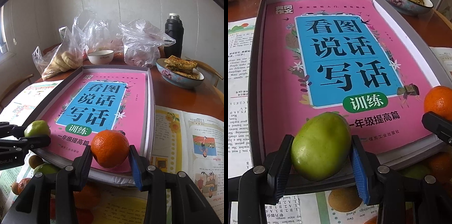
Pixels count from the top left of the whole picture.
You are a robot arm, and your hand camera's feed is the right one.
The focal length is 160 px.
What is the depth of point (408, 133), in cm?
14.6
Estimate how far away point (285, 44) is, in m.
0.192
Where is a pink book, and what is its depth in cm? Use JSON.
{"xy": [342, 66], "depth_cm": 18.2}
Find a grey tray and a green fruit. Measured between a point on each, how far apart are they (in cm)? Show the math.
Grey tray: pixel (255, 76), depth ~ 14.1 cm
Green fruit: pixel (320, 150), depth ~ 9.3 cm
Gap across the image ~ 8.1 cm
Depth gap = 14.1 - 9.3 = 4.8 cm
Total distance = sqrt(gap across the image**2 + depth gap**2) = sqrt(8.1**2 + 4.8**2) = 9.4 cm
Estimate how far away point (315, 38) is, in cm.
20.4
